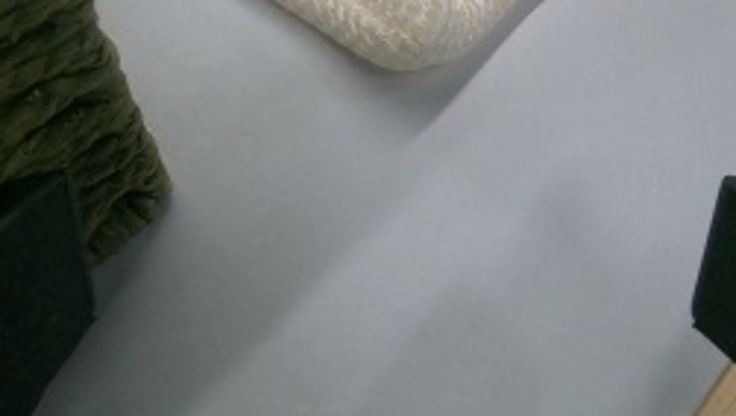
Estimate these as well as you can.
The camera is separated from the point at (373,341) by 12.0cm.
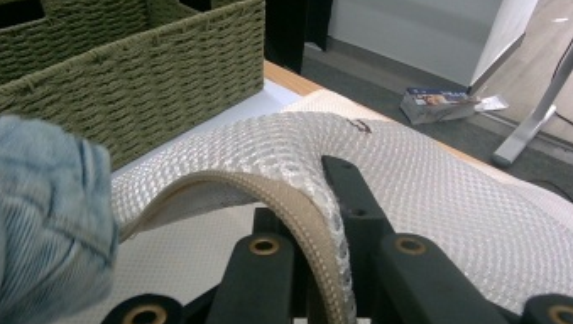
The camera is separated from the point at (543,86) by 165.4cm.
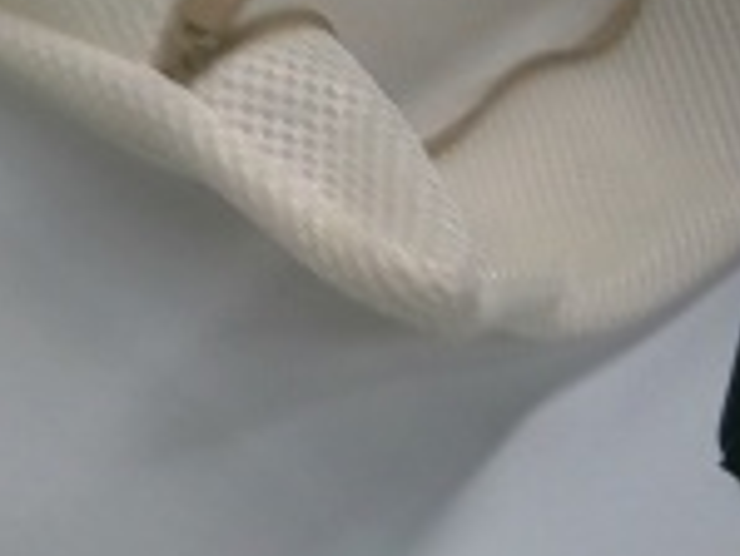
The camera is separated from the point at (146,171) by 28.0cm.
